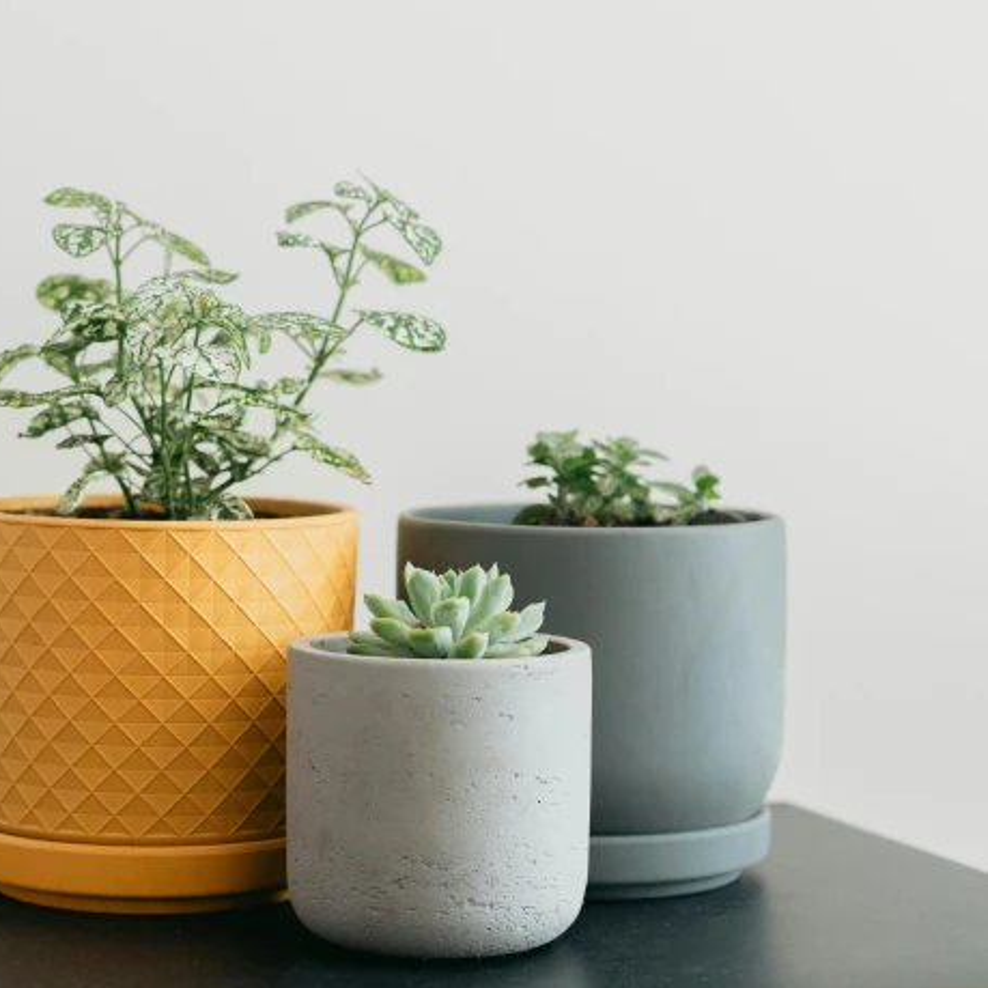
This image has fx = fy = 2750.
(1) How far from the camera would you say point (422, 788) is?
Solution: ~0.978 m
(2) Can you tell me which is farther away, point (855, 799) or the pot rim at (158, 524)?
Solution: Point (855, 799)
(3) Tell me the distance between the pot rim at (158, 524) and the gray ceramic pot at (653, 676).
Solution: ~0.202 m
